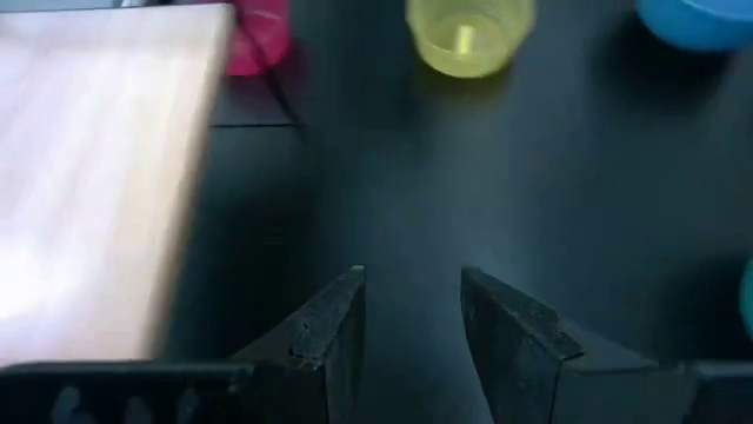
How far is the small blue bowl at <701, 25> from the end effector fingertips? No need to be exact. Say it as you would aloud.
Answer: forty-one centimetres
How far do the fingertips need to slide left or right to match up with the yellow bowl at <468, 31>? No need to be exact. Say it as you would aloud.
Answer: right by nine centimetres
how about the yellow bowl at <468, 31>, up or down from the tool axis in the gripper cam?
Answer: up
